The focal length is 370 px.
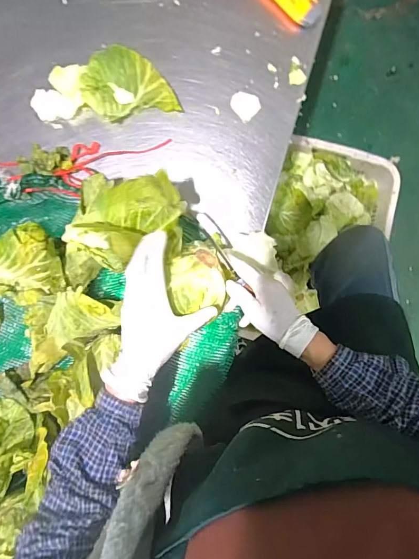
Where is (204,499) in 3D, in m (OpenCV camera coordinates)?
(-0.003, 0.148, 0.240)

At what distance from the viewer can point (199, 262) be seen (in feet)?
1.54

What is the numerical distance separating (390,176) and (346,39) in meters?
0.60

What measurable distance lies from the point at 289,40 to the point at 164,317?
46.1cm

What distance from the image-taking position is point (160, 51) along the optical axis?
579 millimetres

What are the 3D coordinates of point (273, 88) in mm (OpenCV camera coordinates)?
(99, -292, 586)

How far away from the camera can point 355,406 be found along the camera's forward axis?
0.41m

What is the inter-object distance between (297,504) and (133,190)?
380mm

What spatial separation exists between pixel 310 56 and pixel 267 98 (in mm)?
89

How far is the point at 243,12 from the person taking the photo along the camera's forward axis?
1.889 ft

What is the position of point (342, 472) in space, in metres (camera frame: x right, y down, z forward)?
(0.086, 0.124, 0.230)

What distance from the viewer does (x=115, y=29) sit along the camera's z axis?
589 mm

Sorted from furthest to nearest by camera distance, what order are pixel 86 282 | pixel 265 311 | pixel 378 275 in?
pixel 378 275 → pixel 86 282 → pixel 265 311

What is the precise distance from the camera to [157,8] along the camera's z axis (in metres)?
0.58

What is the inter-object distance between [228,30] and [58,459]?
628mm

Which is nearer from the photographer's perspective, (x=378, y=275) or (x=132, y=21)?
(x=132, y=21)

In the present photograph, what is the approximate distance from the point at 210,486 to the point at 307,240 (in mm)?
921

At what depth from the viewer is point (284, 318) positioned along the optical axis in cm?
45.1

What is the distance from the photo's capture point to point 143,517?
0.25m

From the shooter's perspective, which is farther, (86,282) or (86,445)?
(86,282)

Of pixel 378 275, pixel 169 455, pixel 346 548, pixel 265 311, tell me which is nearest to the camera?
pixel 346 548

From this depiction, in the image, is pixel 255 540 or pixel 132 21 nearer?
pixel 255 540

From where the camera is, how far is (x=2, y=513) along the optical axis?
0.50 m
